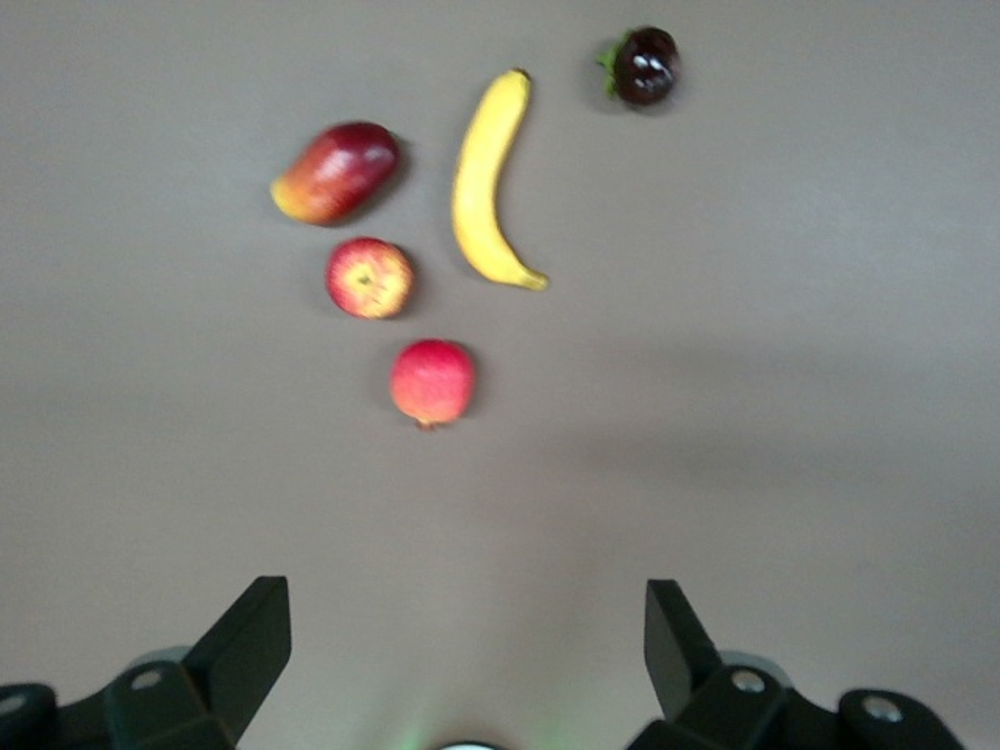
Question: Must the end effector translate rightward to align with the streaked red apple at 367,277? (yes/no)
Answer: no

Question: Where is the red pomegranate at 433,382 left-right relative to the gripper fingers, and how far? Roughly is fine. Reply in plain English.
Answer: Taken left-right from the claw, the red pomegranate at 433,382 is located 0.05 meters to the left.

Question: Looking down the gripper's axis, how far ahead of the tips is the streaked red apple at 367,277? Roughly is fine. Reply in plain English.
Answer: The along-axis distance from the fingertips to the streaked red apple at 367,277 works out to 0.38 meters.

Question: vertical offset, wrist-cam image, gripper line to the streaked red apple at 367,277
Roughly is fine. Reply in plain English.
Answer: The gripper-frame vertical offset from the gripper line to the streaked red apple at 367,277 comes out to 0.12 meters up.

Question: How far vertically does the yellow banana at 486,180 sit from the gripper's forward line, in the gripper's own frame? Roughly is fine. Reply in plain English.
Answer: In the end effector frame, the vertical misalignment between the approach axis and the yellow banana at 486,180 is 0.21 meters up.

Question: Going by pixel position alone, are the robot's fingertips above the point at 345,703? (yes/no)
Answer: Yes.

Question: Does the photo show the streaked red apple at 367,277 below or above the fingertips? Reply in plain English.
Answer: In the photo, the streaked red apple at 367,277 is above the fingertips.

